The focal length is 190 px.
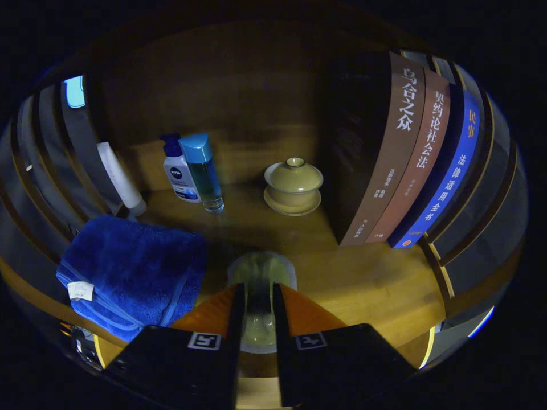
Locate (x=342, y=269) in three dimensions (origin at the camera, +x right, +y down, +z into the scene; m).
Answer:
(0.087, 0.091, 0.208)

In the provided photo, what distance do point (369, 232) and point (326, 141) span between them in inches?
6.93

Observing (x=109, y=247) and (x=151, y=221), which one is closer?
(x=109, y=247)

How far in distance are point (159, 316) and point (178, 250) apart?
0.084 m

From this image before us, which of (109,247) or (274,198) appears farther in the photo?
(274,198)

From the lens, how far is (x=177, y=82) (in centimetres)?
18.8

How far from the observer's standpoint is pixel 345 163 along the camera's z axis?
219 millimetres

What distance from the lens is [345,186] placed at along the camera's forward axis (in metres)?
0.224

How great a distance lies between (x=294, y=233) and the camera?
0.252 metres

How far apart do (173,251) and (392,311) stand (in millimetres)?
266

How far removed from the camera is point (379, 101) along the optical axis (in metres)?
0.113

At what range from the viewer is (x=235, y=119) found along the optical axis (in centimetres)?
25.2

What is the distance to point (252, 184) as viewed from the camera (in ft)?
1.094

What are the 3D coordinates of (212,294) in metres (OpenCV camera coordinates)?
(-0.069, 0.119, 0.186)

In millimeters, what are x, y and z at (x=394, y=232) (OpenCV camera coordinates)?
(172, 41, 221)

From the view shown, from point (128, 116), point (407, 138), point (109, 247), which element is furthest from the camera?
point (128, 116)

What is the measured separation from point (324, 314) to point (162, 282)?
0.146 meters

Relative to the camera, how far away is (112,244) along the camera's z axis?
152mm

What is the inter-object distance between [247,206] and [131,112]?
281 mm

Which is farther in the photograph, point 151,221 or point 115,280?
point 151,221

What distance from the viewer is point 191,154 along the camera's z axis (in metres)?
0.197

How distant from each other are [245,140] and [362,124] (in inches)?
7.23

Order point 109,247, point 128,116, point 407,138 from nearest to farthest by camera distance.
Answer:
point 407,138 < point 109,247 < point 128,116
